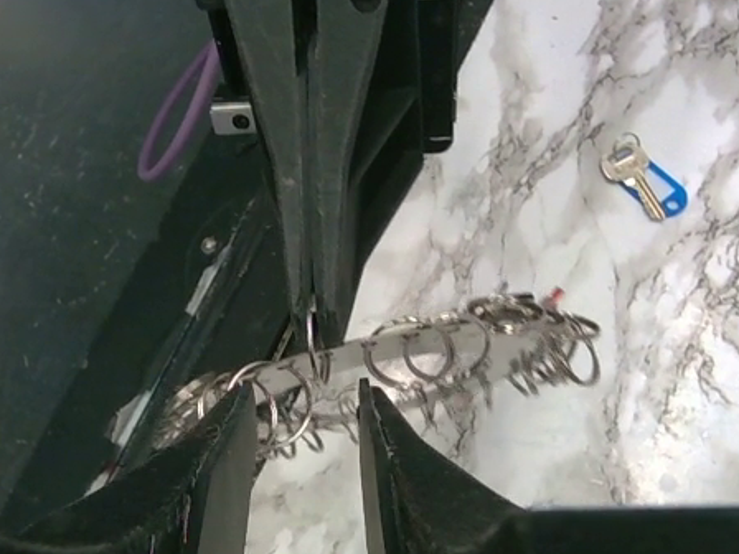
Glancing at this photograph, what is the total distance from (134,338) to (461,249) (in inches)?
8.82

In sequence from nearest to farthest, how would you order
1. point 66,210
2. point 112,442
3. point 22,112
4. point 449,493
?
point 449,493
point 112,442
point 66,210
point 22,112

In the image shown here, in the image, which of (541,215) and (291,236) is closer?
(291,236)

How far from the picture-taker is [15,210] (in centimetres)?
49.9

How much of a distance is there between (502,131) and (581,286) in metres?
0.118

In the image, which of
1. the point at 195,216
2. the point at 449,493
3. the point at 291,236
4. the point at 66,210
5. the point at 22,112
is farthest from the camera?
the point at 22,112

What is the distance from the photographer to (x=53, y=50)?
1.845 feet

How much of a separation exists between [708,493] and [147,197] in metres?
0.401

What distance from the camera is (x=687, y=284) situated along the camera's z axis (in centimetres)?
36.6

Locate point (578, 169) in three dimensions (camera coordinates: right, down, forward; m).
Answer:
(0.128, -0.066, 0.409)

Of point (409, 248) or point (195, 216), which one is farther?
point (195, 216)

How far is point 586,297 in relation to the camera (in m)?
0.376

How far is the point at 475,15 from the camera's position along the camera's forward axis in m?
0.475

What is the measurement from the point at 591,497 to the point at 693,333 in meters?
0.104

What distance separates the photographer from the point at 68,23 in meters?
0.571

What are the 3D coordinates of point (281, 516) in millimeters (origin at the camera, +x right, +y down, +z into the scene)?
(-51, 138, 363)

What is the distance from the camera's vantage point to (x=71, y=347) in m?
0.437

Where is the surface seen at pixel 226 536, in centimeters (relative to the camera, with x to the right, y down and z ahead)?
(-2.3, 4.2, 10.2)

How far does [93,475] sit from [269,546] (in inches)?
5.03

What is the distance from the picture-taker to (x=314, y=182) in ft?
0.503

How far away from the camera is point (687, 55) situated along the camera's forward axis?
1.390 ft

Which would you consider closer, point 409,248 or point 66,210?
point 409,248

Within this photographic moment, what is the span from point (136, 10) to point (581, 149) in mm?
390
